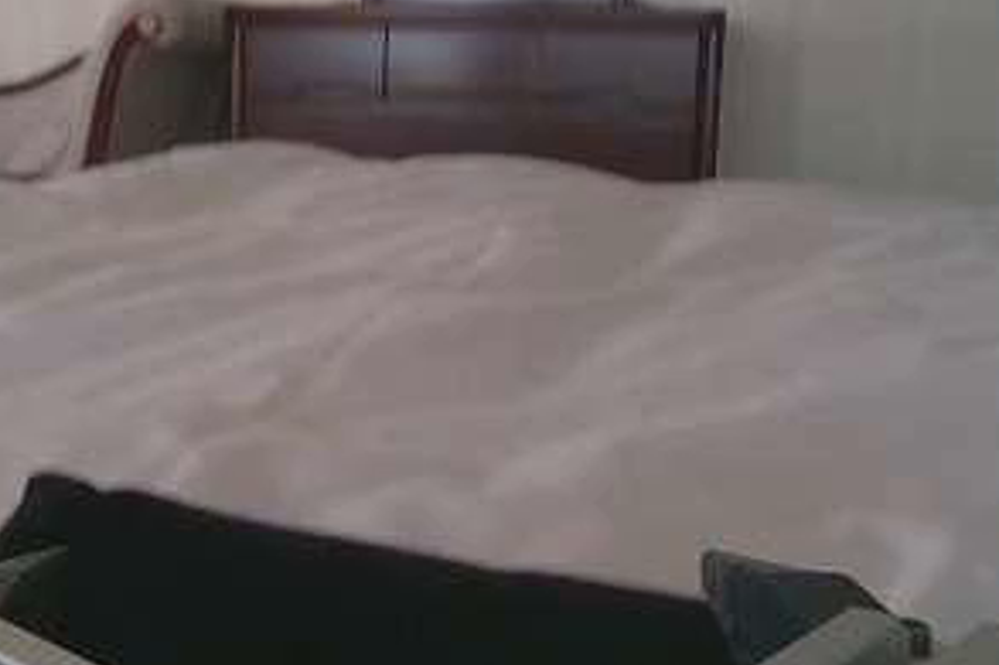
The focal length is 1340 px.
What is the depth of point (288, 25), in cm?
320.4
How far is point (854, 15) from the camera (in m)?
3.305
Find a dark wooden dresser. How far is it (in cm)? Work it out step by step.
Pixel: (608, 90)
Edges: (234, 78), (718, 96)
Span in pixels = √((718 − 234)² + (96 − 78)²) = 484 px
Real span ≈ 113.0 cm
Depth = focal length × real span / span in pixels = 1340 × 113.0 / 484 = 312.9 cm
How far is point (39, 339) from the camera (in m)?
0.585
